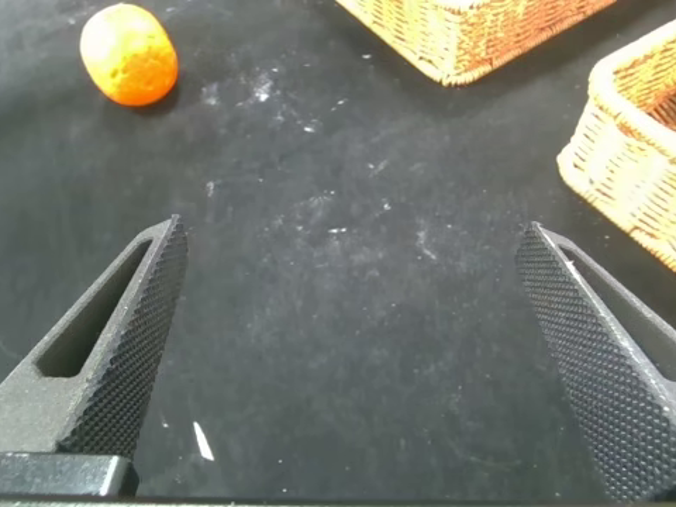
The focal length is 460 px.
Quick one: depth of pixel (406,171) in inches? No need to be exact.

13 inches.

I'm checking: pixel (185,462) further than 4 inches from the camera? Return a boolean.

True

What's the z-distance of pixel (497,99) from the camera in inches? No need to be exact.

13 inches.

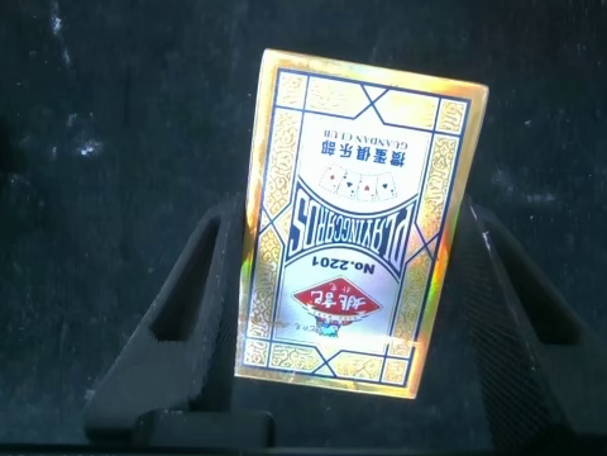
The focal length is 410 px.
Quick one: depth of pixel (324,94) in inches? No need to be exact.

4 inches.

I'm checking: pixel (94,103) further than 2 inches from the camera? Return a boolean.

True

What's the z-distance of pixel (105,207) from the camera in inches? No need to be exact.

5 inches.

